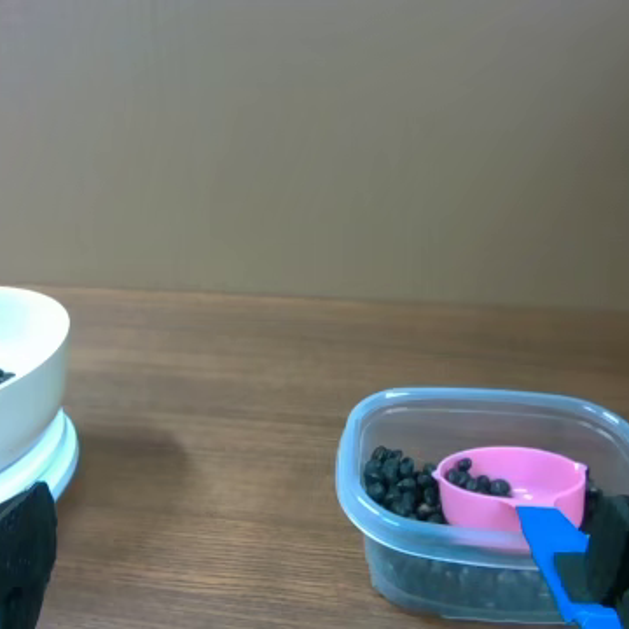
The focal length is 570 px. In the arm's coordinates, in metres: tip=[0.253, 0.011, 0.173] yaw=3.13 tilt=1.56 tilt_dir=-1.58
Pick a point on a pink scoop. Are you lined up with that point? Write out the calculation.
Pink scoop: pixel (544, 477)
Where the gripper would land if it went straight down: below the picture
Gap right in the picture ≈ 0.119 m
Gap up in the picture ≈ 0.174 m
Picture right, in the arm's axes = (cos(yaw), sin(yaw)) = (cos(3.13), sin(3.13)) = (-1.000, 0.012)
Picture up, in the arm's axes = (-sin(yaw), cos(yaw)) = (-0.012, -1.000)
Move = gap right × picture right + gap up × picture up = 0.119 × (-1.000, 0.012) + 0.174 × (-0.012, -1.000) = (-0.121, -0.173) m
Goal = tip + move = (0.253, 0.011) + (-0.121, -0.173) = (0.132, -0.162) m
Length of the move = √((-0.121)² + (-0.173)²) = 0.211 m
Lined up (within 0.02 m)? 0.211 ≥ 0.02, so no
